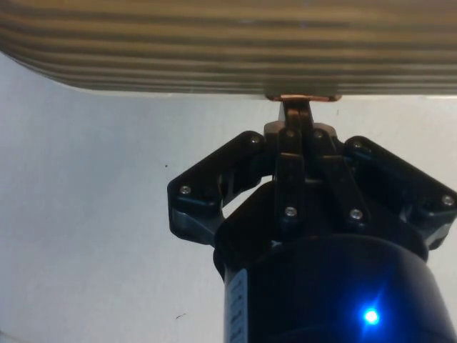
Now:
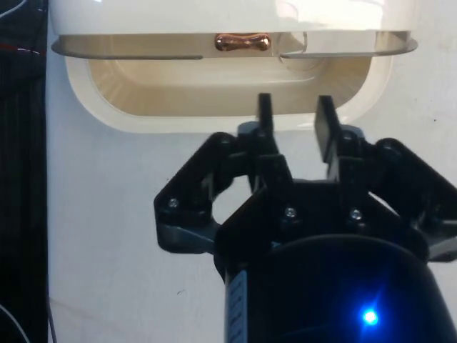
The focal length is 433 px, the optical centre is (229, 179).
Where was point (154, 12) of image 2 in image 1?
out of view
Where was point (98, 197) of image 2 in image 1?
[57, 187]
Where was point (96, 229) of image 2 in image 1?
[57, 232]
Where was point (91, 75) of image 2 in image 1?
out of view
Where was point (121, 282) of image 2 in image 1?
[96, 301]
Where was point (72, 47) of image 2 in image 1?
out of view
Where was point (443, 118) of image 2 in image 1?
out of view
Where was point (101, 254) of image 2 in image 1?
[66, 264]
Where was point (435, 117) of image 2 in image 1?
out of view
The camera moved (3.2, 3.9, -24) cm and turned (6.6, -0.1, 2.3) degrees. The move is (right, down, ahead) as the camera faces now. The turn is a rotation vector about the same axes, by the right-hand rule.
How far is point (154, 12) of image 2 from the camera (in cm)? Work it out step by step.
In image 1: out of view, so can't triangulate
Depth by eye ≈ 32.8 cm
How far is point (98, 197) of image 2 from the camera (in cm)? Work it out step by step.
In image 1: (57, 187)
Lens distortion: small
Corrected for the turn = (57, 187) rotated by (-6.6, 0.1, -2.3) degrees = (58, 244)
Shift in y = 244 - 197 = 47 px
Pixels from centre = 244 - 179 = 65 px
Depth = (focal length * move down - pixels from centre * move ahead) / shift = (433 * 3.9 - 65 * (-24)) / 47 = (1688.7 - (-1560)) / 47 = 3248.7 / 47 = 69.1 cm
